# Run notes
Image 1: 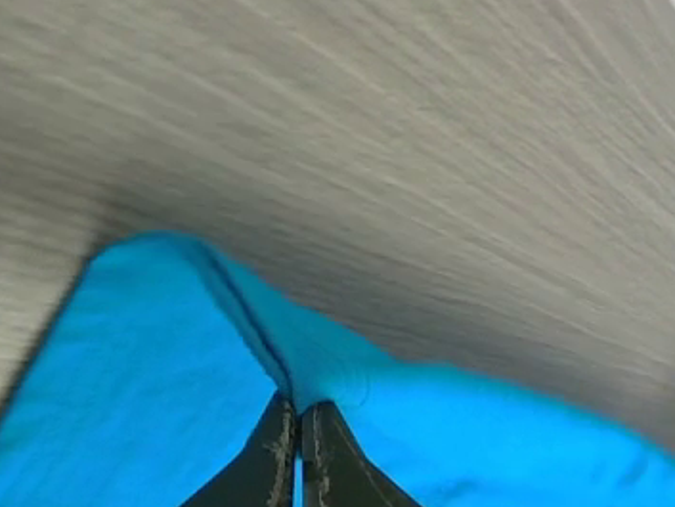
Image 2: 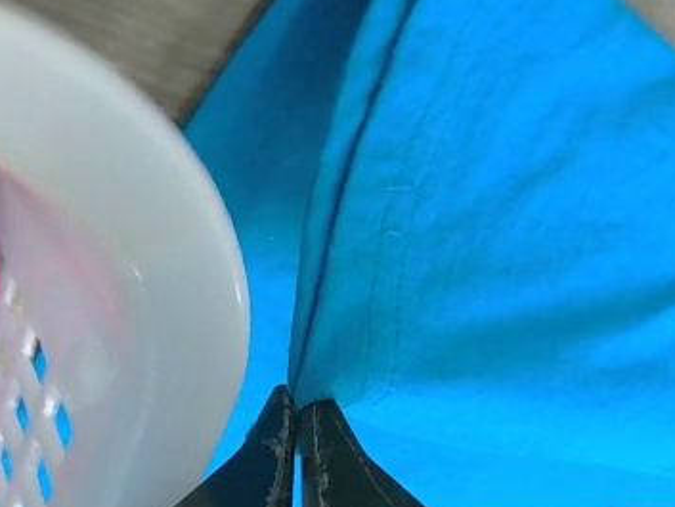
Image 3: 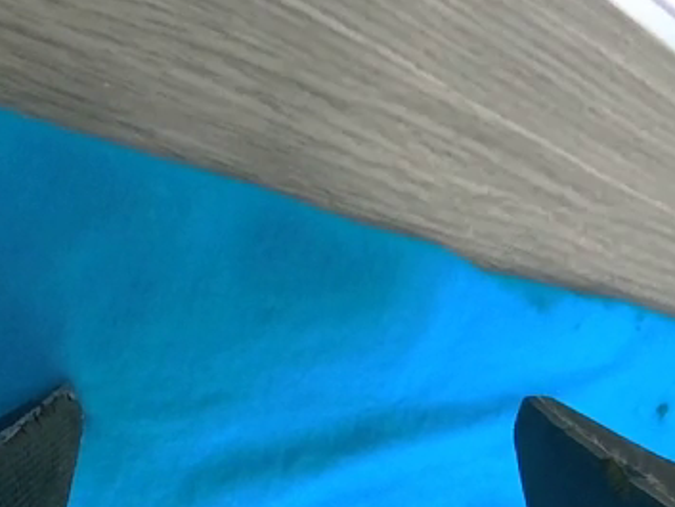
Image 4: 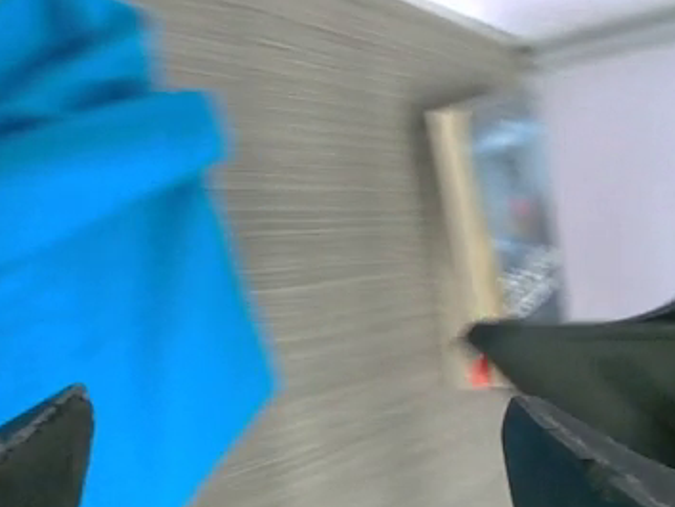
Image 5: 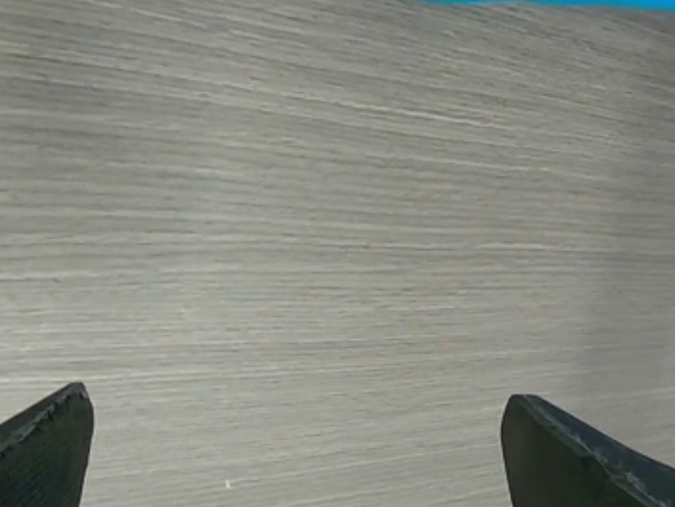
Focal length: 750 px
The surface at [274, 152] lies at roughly 27 centimeters from the camera.
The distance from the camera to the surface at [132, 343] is 26 centimeters.
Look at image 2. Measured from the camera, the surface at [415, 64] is 19 centimeters away.
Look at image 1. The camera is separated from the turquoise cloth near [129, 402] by 19 centimeters.
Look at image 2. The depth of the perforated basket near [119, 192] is 8 centimeters.
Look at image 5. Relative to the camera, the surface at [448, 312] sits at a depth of 34 centimeters.
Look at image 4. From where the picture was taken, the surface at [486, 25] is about 68 centimeters away.
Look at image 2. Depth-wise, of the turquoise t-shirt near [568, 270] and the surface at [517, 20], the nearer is the surface at [517, 20].
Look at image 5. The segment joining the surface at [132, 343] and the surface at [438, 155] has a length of 14 centimeters.
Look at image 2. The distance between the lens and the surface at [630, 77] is 21 centimeters.
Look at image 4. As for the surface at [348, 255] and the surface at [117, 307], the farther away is the surface at [348, 255].
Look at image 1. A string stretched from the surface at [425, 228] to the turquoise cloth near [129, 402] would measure 12 centimeters.
